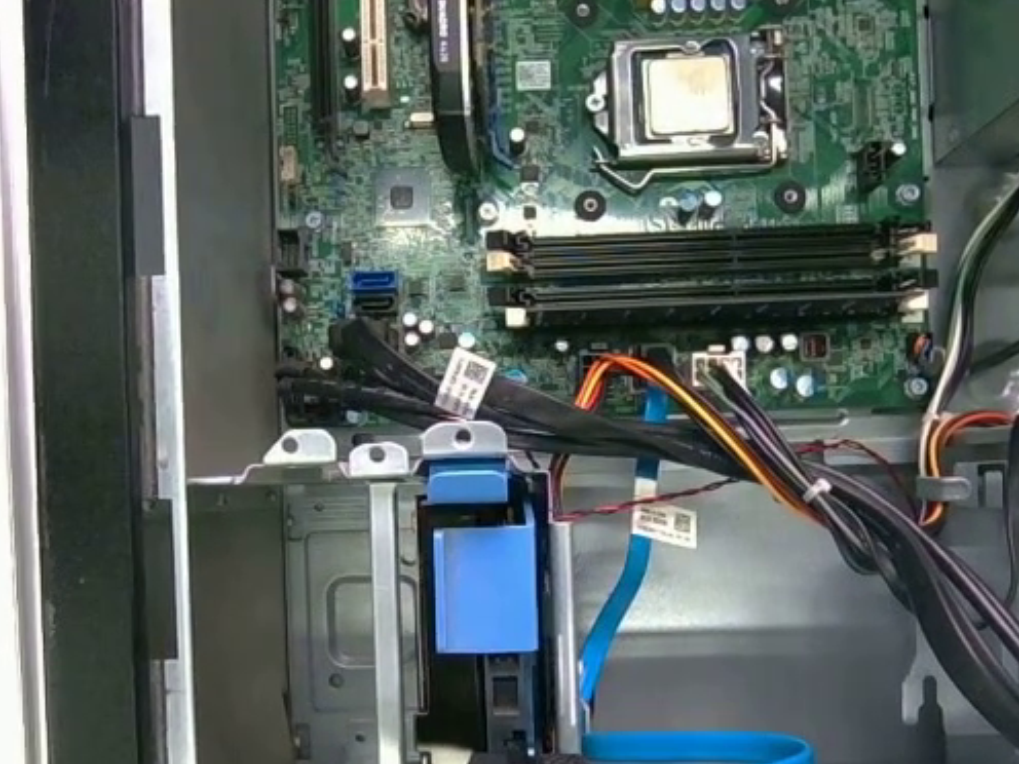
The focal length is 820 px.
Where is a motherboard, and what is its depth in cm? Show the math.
Location: (543, 171)
Edges: (278, 193), (925, 193)
Apparent size = 925 - 278 = 647 px
True size ≈ 24.5 cm
Depth = focal length * true size / apparent size = 820 * 24.5 / 647 = 31.1 cm
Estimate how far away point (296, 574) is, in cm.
32.5
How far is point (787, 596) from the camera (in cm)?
32.3
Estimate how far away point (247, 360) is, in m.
0.264
